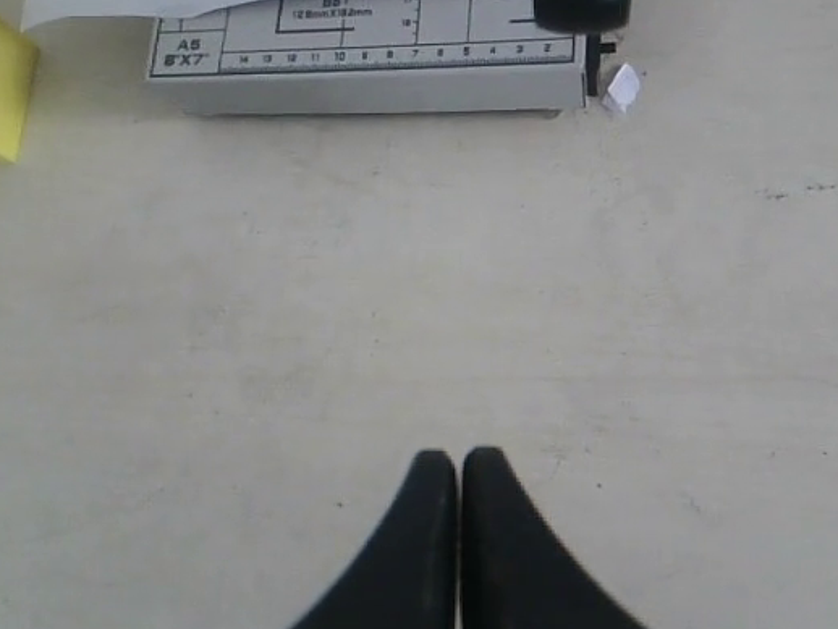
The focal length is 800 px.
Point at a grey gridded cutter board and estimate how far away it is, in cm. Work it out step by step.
Pixel: (390, 47)
Edge pixels: (152, 51), (584, 46)
Apparent span = sqrt((584 - 152)^2 + (51 - 46)^2) = 432 px
Physical span: about 17.6 cm
Depth = focal length * physical span / apparent span = 800 * 17.6 / 432 = 32.6 cm
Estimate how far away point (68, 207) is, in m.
0.366
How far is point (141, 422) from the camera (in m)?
0.332
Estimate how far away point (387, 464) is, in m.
0.307
